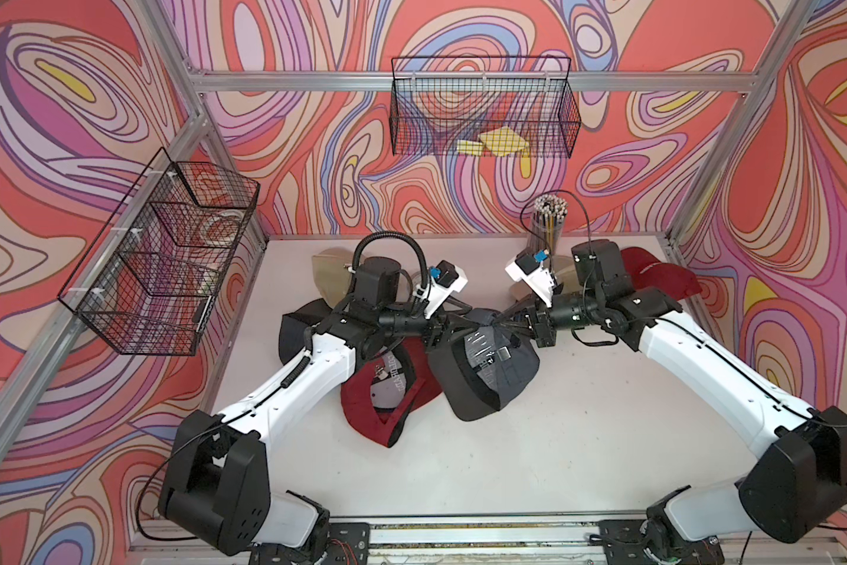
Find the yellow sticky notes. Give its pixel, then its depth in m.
(502, 140), 0.925 m
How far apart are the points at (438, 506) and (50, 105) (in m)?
0.87
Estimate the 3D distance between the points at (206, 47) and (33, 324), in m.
0.60
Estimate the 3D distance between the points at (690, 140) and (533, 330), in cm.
69.8
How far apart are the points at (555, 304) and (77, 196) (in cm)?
74.2
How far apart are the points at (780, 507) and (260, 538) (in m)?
0.57
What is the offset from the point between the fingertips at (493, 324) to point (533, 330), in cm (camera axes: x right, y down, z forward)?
6.0, 0.5, -3.5
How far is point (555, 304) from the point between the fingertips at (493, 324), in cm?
11.4
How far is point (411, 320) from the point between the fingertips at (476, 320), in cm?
12.9
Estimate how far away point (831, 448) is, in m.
0.43
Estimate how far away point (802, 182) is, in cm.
81.6
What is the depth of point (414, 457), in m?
0.86
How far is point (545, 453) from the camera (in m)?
0.86
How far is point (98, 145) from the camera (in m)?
0.69
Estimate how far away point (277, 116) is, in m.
0.99
